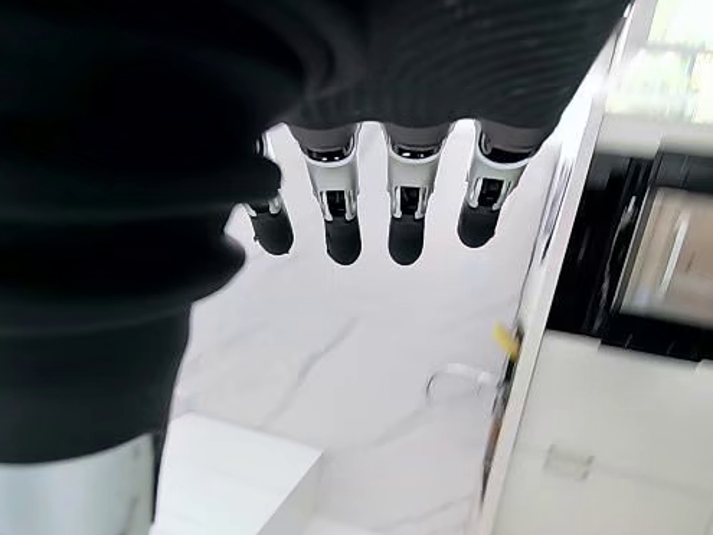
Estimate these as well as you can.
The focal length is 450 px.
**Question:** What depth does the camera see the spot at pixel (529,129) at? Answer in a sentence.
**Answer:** Measured from the camera, the spot at pixel (529,129) is 104 mm away.

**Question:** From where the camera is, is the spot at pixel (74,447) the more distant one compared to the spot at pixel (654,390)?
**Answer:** nope

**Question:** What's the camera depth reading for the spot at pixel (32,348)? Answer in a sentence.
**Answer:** Looking through the camera, the spot at pixel (32,348) is about 55 mm away.

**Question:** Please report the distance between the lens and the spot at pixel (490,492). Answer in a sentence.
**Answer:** From the viewpoint of this photo, the spot at pixel (490,492) is 1382 mm away.

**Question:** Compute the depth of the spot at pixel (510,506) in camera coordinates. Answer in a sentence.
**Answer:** In camera coordinates, the spot at pixel (510,506) has a depth of 1418 mm.

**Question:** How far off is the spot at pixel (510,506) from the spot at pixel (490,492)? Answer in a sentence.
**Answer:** The real-world distance between the spot at pixel (490,492) and the spot at pixel (510,506) is approximately 112 mm.

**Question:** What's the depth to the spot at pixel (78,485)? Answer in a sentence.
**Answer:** The picture puts the spot at pixel (78,485) at a depth of 61 mm.

